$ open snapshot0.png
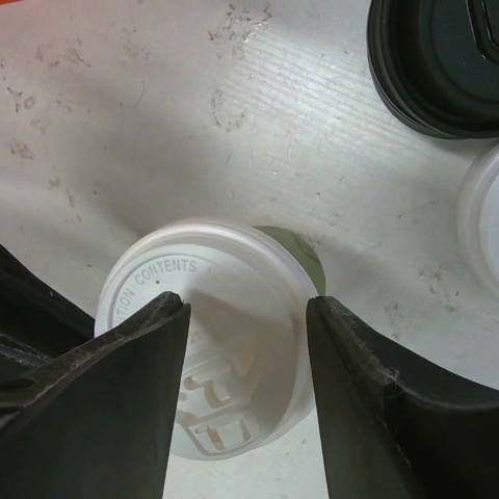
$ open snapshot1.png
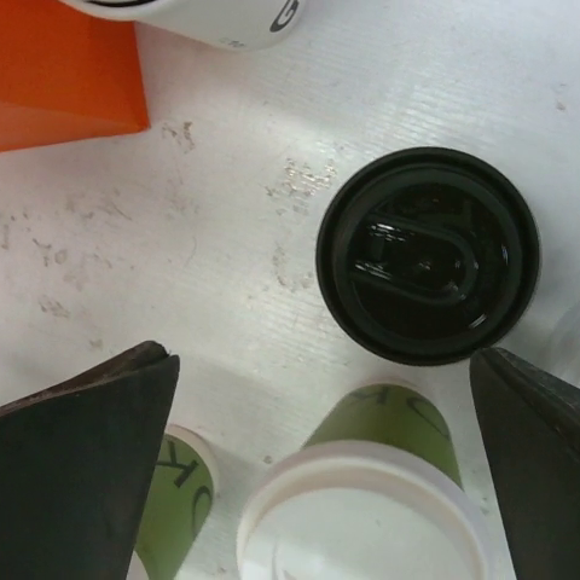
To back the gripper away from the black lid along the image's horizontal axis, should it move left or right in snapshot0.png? left
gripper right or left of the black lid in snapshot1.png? left
